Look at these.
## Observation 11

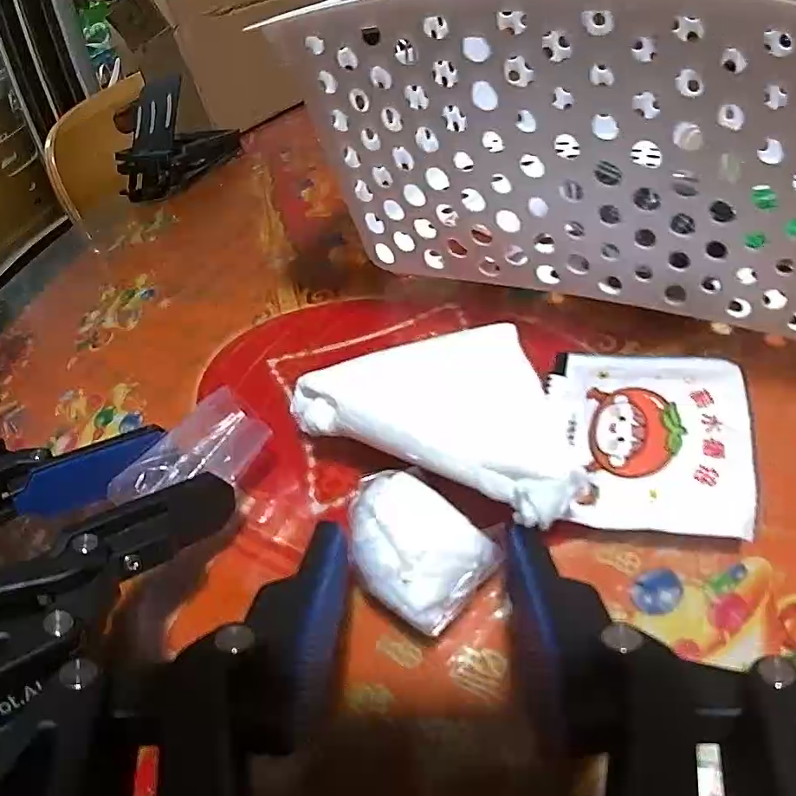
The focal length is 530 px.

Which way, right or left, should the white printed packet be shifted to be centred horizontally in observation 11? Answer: Left.
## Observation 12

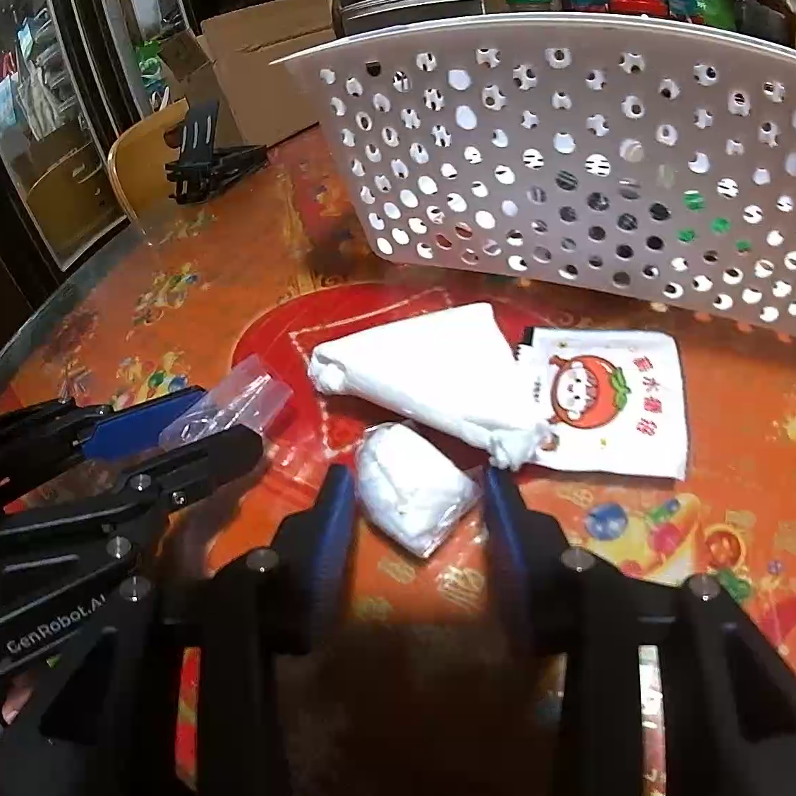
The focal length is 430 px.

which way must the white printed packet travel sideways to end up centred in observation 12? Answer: Left.
